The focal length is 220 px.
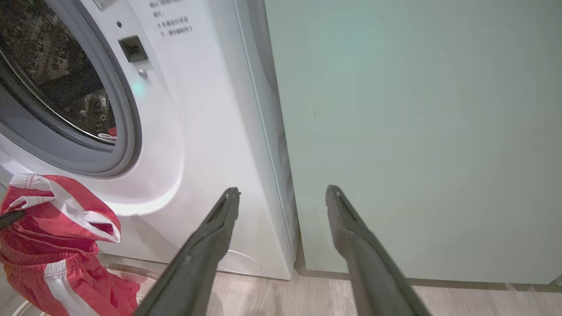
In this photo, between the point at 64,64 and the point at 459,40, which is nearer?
the point at 459,40

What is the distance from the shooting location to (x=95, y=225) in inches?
10.95

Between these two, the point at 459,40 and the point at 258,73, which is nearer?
the point at 459,40

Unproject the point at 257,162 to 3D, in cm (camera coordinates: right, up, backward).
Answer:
(-2.8, -0.3, -24.7)

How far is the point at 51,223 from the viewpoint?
0.242 meters

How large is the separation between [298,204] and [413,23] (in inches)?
8.64

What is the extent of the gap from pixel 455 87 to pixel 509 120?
6.0 centimetres

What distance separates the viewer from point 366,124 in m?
0.193

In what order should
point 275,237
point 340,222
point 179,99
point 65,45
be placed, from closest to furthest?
1. point 340,222
2. point 179,99
3. point 275,237
4. point 65,45

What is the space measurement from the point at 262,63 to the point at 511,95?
0.210 m

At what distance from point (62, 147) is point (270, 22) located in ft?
1.464

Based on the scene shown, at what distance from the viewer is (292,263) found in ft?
1.406

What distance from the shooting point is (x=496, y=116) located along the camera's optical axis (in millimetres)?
169

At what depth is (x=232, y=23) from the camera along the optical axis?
0.551 ft

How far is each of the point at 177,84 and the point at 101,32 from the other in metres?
0.098

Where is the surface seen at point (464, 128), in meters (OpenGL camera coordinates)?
(0.160, 0.028, -0.181)

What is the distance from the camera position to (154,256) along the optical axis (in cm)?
50.3

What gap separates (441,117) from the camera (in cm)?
17.7

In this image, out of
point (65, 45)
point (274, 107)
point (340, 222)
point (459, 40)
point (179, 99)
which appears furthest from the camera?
point (65, 45)

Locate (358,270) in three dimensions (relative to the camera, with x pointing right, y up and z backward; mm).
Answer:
(24, -34, -65)

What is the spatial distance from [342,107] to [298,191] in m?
0.121

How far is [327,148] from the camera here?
21.7 cm

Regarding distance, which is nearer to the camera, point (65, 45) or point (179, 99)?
point (179, 99)
